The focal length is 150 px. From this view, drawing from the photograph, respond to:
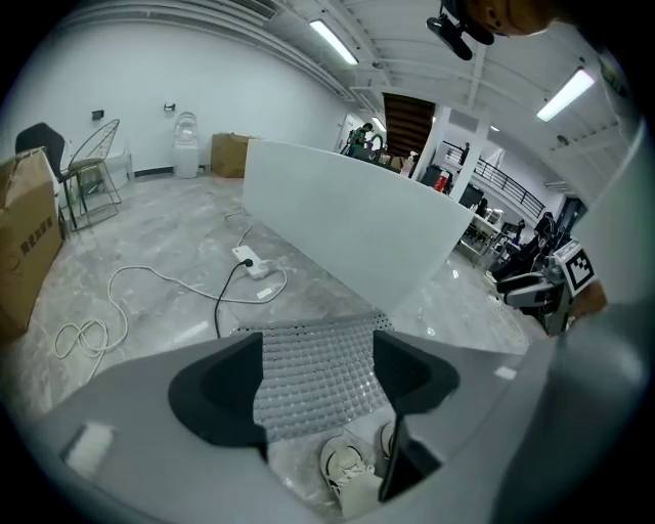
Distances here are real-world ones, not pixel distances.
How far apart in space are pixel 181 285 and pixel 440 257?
3.366 feet

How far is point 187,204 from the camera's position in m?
1.045

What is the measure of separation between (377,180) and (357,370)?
70.3 cm

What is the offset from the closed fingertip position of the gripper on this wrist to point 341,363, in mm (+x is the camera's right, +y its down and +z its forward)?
(51, 298, 356)

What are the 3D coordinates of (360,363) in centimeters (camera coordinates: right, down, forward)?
(13.1, 36.7, 48.1)

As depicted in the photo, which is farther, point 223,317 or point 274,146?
point 274,146

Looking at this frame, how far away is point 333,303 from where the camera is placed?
0.684m

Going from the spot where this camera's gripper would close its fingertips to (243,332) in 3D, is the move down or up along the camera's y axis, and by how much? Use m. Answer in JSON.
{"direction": "down", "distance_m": 0.185}

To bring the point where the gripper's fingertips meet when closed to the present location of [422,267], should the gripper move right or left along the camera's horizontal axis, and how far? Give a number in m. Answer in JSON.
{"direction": "right", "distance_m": 0.377}

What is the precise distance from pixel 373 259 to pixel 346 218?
0.220 meters

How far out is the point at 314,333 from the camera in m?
0.538

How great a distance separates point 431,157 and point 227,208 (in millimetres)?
4649

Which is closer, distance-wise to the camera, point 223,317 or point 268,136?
point 223,317

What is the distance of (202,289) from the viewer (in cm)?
52.5

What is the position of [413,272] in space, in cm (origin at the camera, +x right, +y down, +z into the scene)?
(36.5, 5.1, 57.5)

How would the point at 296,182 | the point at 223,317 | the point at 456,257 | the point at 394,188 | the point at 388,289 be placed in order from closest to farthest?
the point at 223,317 < the point at 394,188 < the point at 388,289 < the point at 296,182 < the point at 456,257

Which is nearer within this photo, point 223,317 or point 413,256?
point 223,317

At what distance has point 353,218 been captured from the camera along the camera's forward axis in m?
0.665

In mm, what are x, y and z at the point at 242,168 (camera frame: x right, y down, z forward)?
(-1311, -1478, 2112)

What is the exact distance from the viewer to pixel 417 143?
137.86 inches

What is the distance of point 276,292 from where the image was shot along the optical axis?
0.642 metres

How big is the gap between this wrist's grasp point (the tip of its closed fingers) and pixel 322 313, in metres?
0.542

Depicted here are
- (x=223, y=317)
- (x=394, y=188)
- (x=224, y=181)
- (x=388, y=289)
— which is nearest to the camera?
(x=223, y=317)

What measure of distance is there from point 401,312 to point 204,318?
0.893 metres

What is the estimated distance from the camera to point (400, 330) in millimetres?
657

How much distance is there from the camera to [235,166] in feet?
6.630

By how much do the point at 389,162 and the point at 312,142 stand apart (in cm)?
231.2
